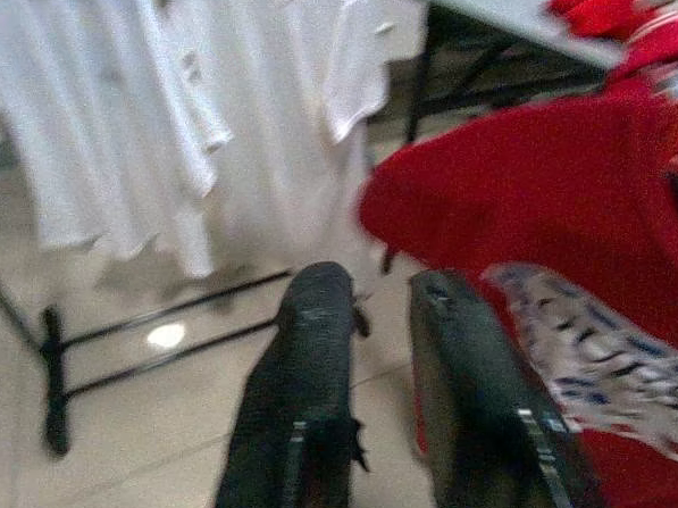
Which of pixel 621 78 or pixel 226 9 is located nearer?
pixel 621 78

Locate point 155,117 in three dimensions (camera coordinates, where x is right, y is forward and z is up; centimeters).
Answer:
(-24.3, 60.4, 18.0)

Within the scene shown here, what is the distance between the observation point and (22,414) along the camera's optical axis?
0.901 m

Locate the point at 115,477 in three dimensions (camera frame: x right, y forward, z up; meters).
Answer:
(-0.403, 0.828, -0.404)

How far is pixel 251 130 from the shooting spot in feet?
2.792

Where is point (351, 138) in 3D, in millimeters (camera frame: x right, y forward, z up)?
(22, 804, 204)

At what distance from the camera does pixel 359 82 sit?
28.15 inches

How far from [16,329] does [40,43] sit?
50.6cm

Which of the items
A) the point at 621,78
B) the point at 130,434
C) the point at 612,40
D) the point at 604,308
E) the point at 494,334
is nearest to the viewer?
the point at 494,334

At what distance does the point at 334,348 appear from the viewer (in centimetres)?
6.9

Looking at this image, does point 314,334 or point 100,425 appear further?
point 100,425

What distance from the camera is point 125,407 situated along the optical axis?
91.4 centimetres

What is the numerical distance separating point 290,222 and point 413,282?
90.5cm

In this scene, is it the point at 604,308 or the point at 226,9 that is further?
the point at 226,9

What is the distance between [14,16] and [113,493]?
2.515 feet

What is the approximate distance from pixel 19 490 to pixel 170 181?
0.631m

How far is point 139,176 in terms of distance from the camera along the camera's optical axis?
0.697 metres

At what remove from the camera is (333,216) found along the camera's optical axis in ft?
3.079

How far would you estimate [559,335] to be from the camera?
0.296 meters

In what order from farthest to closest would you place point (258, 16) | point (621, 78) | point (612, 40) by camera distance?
point (258, 16)
point (612, 40)
point (621, 78)

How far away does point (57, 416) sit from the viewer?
34.13 inches

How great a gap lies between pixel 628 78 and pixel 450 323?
483mm

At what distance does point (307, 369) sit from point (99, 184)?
76.9 cm
